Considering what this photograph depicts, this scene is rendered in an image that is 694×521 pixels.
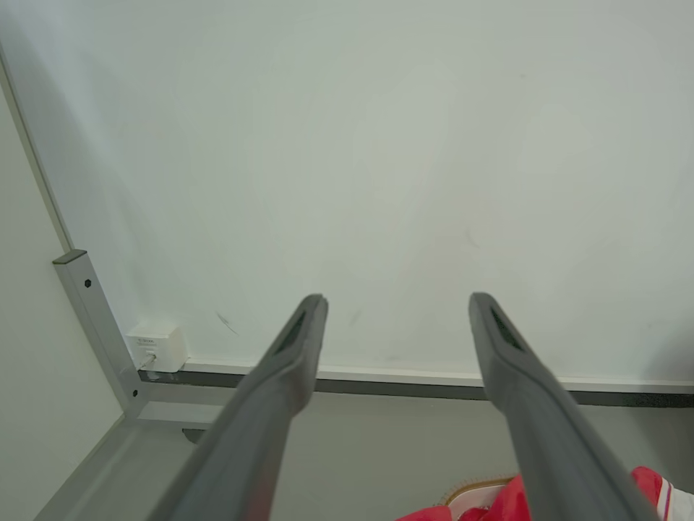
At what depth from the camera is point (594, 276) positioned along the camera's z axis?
58.5cm

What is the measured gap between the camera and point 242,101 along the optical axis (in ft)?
1.892

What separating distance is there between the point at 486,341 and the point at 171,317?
81.2 centimetres

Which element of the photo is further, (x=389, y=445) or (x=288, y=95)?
(x=389, y=445)

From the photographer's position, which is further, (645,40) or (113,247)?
(113,247)

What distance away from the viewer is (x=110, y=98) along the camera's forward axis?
0.612 metres

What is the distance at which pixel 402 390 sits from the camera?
2.500 feet

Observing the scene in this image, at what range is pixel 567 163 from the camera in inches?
20.57

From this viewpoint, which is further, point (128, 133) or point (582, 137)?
point (128, 133)

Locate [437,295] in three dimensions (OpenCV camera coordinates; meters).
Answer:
(0.173, 0.067, 0.656)

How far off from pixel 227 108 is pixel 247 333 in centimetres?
43.5

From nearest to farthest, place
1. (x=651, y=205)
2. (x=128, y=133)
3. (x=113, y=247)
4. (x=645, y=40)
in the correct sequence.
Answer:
(x=645, y=40)
(x=651, y=205)
(x=128, y=133)
(x=113, y=247)

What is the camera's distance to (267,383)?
0.079 meters

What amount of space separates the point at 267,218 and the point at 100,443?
47.8 centimetres

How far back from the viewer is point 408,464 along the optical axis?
623 millimetres

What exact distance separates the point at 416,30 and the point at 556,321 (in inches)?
21.95

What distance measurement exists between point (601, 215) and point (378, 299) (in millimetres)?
418

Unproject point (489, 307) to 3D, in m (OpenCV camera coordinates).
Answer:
(0.039, 0.013, 0.092)

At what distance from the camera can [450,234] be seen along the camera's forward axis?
0.603 metres

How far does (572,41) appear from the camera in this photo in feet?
1.505

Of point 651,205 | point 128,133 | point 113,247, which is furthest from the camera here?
point 113,247

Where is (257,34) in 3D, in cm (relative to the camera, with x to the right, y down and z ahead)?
(-12.8, -32.8, 53.4)

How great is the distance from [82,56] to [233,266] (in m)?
0.403
